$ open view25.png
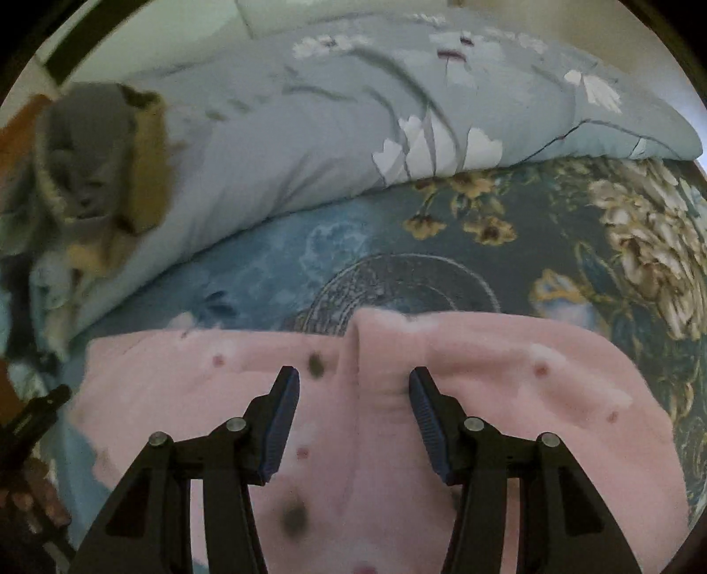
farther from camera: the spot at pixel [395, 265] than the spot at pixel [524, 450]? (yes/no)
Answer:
Yes.
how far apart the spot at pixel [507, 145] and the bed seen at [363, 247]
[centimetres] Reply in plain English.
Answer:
Somewhere around 16.3 cm.
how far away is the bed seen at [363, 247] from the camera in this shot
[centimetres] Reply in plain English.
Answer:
Estimated at 20.5 cm.
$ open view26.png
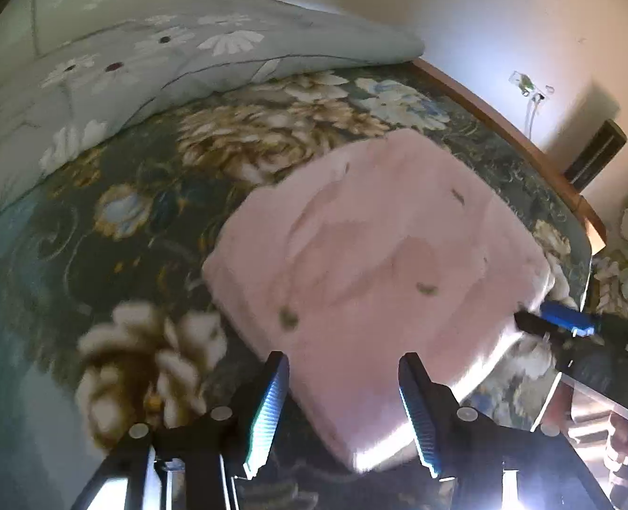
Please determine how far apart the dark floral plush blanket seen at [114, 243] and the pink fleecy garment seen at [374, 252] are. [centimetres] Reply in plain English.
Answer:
Roughly 24.9 cm in a straight line.
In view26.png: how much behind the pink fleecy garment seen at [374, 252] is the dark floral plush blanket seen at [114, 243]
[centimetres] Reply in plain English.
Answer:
6.3 cm behind.
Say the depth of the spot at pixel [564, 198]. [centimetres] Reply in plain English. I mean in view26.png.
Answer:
It's about 44.2 cm away.
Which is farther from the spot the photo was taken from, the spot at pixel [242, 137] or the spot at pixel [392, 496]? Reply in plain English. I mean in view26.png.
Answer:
The farther one is the spot at pixel [242, 137].
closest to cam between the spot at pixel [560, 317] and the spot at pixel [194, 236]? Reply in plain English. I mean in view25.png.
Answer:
The spot at pixel [560, 317] is the nearer one.
